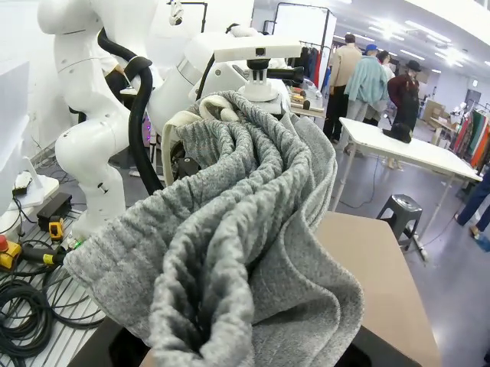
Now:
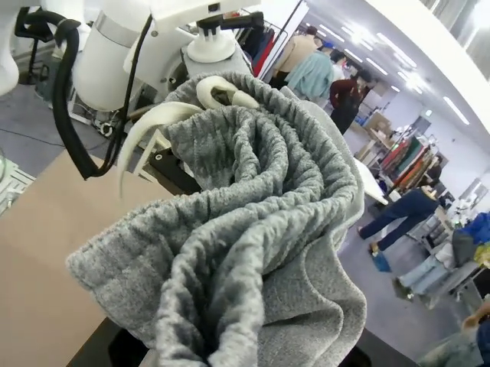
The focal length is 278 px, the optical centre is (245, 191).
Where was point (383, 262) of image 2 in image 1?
[486, 242]
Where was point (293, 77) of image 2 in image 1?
[352, 88]
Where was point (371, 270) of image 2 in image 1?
[477, 252]
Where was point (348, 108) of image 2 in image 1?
[410, 102]
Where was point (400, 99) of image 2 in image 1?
[444, 80]
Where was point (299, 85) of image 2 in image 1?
[360, 94]
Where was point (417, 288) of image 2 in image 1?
out of view
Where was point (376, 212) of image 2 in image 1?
[464, 196]
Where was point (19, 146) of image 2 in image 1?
hidden
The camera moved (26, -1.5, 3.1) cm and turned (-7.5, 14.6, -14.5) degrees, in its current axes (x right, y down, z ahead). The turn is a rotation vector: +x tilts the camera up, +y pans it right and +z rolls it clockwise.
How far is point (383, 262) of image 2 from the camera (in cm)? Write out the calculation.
In image 1: (486, 242)
Lens distortion: too large to triangulate
Estimated depth ~ 298.2 cm
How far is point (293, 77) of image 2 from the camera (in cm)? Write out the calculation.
In image 1: (352, 88)
Lens distortion: too large to triangulate
Estimated depth ~ 345.1 cm
